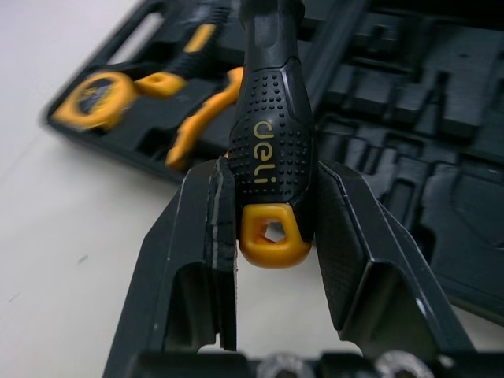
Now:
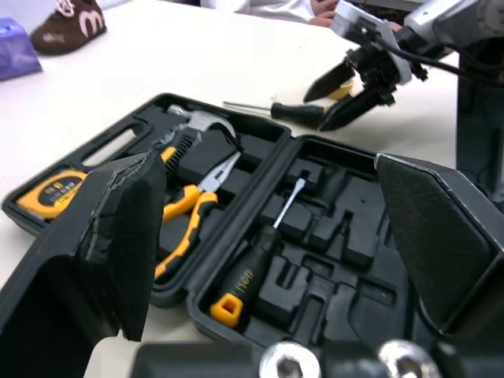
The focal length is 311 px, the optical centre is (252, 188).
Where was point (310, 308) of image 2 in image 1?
[399, 194]
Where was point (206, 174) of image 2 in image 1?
hidden
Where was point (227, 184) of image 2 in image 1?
hidden
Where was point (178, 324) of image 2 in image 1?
hidden
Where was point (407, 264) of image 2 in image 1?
on the gripper
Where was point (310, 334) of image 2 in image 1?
[402, 223]
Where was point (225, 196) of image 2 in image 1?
hidden
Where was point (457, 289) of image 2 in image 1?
on the gripper
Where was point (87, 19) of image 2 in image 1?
out of view
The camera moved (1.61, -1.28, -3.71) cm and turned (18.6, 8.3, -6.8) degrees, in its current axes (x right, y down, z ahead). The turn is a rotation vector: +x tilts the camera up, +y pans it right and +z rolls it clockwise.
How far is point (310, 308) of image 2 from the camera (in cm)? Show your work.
In image 1: (399, 194)
Lens distortion: small
Corrected for the turn = (399, 194) rotated by (-18.6, -8.3, 6.8) degrees = (347, 311)
Shift in x = 347 - 310 = 37 px
Pixels from centre = 347 - 252 = 95 px
Depth = (focal length × move right - pixels from centre × move ahead) / shift = (311 × 1.61 - 95 × (-3.71)) / 37 = (500.71 - (-352.45)) / 37 = 853.16 / 37 = 23.1 cm
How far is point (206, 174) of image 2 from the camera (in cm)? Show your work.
In image 1: hidden, so can't triangulate
Depth ≈ 29.7 cm
